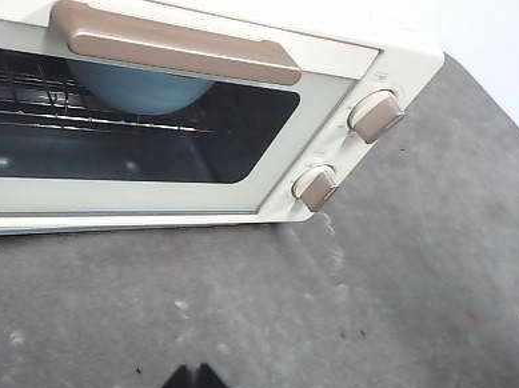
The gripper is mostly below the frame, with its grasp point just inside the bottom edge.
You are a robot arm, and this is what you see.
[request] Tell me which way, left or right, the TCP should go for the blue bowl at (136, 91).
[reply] Left.
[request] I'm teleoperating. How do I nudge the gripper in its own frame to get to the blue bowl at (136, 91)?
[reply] 3.4 centimetres to the left, 2.7 centimetres up and 24.6 centimetres forward.
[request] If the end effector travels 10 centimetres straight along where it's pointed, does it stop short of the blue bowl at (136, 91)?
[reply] Yes.
